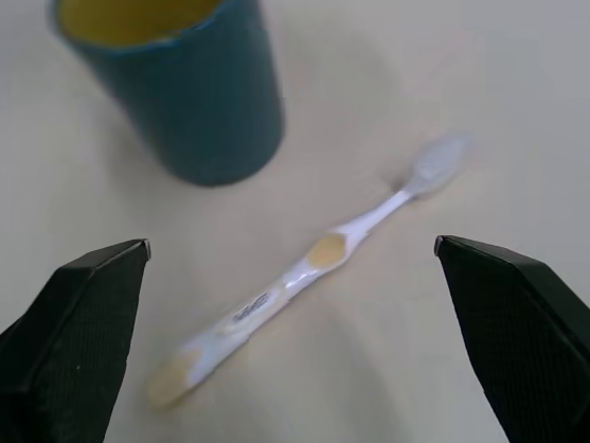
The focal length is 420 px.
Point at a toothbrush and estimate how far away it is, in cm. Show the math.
Pixel: (436, 165)
Edges: (148, 399), (469, 138)
Size in the image = √((469 − 148)² + (399 − 138)²) = 414 px
Actual size ≈ 18.6 cm
Depth = focal length × actual size ÷ size in the image = 420 × 18.6 ÷ 414 = 18.9 cm
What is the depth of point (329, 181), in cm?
20.6
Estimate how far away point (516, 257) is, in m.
0.079
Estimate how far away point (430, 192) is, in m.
0.191
